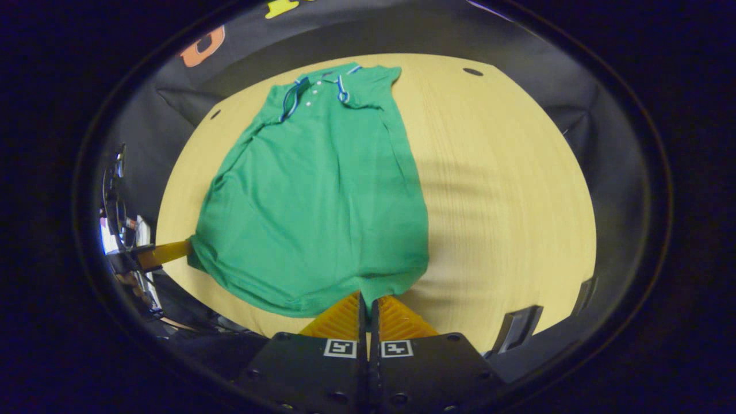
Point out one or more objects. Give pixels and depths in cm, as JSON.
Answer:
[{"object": "green polo shirt", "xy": [322, 195], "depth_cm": 20.5}, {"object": "wooden table", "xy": [506, 201], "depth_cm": 17.1}]

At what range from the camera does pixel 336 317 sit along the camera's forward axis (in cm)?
9.8

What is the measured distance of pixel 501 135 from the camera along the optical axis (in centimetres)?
20.0

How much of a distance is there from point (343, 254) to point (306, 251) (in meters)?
0.043

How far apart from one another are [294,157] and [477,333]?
1.123 ft

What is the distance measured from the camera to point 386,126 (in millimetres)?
230

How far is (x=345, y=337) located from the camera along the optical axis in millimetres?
75

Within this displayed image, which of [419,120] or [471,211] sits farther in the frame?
[419,120]

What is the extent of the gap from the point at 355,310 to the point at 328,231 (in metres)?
0.103

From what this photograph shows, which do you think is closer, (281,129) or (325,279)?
(325,279)

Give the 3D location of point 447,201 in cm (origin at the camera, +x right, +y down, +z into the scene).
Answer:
(8.3, -1.3, 18.4)

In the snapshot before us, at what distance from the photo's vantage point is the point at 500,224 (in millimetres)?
165

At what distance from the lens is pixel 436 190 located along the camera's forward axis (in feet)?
0.625

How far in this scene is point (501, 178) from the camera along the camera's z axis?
7.11 inches

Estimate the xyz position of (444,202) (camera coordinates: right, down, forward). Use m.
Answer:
(0.080, -0.012, 0.185)

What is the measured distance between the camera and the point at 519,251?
15.0cm

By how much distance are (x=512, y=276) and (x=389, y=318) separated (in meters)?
0.151

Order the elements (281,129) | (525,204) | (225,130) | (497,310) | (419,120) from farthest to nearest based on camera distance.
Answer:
(225,130), (281,129), (419,120), (525,204), (497,310)
